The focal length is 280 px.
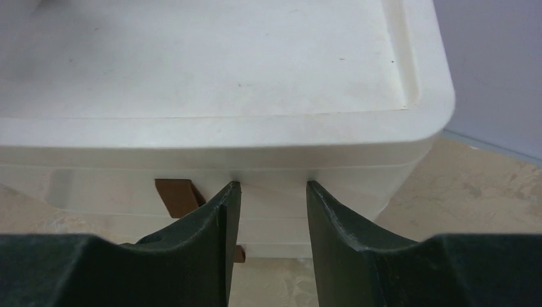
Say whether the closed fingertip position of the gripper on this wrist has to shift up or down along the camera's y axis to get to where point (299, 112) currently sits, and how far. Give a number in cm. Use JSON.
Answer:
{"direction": "up", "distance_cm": 4.0}

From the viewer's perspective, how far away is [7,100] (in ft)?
0.541

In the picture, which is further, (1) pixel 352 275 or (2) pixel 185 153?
(2) pixel 185 153

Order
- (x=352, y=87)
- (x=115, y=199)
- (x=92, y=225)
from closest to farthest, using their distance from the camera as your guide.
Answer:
(x=352, y=87) → (x=115, y=199) → (x=92, y=225)

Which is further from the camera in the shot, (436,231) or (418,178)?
(418,178)

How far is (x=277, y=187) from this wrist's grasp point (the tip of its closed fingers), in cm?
0.5

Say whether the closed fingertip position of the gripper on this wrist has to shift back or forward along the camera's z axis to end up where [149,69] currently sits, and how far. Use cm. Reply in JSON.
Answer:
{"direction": "forward", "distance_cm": 2.0}

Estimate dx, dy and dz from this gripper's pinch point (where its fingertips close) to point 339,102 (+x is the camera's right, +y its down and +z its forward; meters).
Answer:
(0.036, -0.046, 0.002)

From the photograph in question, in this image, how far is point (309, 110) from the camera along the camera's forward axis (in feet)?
0.495

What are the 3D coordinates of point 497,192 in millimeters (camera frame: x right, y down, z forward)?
(285, 44, 353)

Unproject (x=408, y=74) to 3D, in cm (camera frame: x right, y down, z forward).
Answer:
(6.9, -4.3, 14.3)

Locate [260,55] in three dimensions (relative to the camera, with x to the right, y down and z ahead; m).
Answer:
(-0.010, -0.063, 0.169)

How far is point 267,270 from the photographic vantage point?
32.5 centimetres

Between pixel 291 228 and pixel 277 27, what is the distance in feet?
0.469

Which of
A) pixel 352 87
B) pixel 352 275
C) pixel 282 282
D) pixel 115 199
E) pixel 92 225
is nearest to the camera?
pixel 352 275

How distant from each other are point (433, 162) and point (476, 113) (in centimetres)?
8.7

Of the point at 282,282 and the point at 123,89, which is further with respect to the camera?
the point at 282,282

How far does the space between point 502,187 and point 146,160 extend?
421mm

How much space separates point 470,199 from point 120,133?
15.54 inches

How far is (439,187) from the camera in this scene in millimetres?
361

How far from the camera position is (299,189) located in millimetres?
156

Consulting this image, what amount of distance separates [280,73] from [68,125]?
0.113 meters

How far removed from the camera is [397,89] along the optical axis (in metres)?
0.151

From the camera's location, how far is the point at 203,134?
126 mm

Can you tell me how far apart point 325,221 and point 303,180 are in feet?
0.163

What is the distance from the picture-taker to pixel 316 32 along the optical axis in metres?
0.173

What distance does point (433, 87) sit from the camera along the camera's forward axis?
5.07 inches
